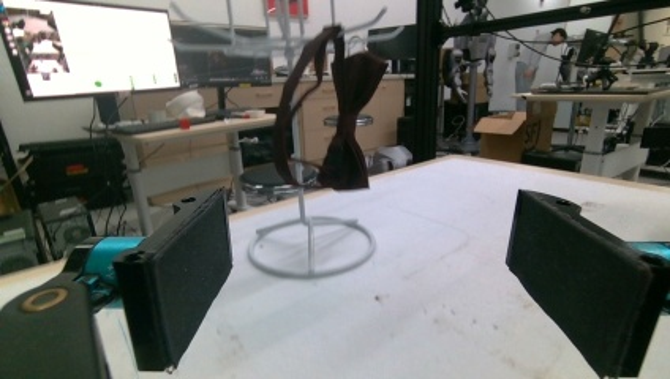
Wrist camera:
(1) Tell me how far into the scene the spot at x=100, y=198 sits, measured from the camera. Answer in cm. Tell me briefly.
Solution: Relative to the camera, the spot at x=100, y=198 sits at a depth of 232.9 cm.
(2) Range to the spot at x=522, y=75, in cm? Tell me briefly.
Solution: The spot at x=522, y=75 appears at a camera distance of 353.6 cm.
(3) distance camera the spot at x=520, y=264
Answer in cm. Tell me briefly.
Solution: From where the picture was taken, the spot at x=520, y=264 is about 9.4 cm away.
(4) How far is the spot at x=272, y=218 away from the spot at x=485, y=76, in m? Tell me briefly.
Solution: The real-world distance between the spot at x=272, y=218 and the spot at x=485, y=76 is approximately 3.743 m.
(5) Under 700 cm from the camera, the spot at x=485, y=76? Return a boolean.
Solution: true
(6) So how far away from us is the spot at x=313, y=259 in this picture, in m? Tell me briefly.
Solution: In this image, the depth of the spot at x=313, y=259 is roughly 0.346 m.
